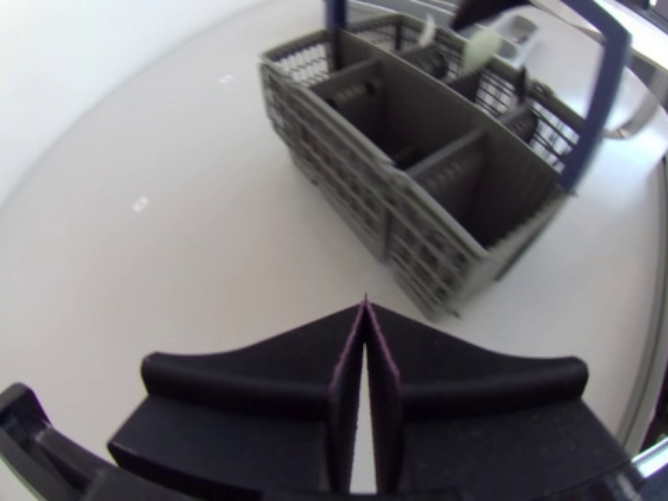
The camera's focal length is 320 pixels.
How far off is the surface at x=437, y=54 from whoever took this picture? approx. 23.3 centimetres
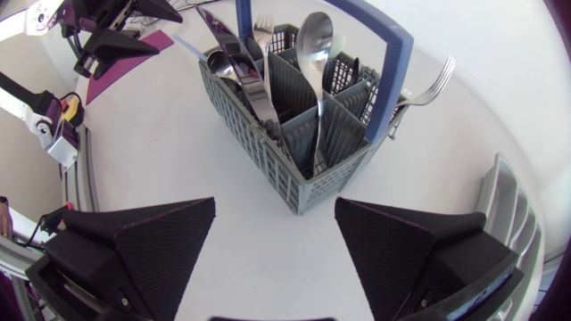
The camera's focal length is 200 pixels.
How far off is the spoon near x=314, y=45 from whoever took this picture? approx. 15.5 centimetres
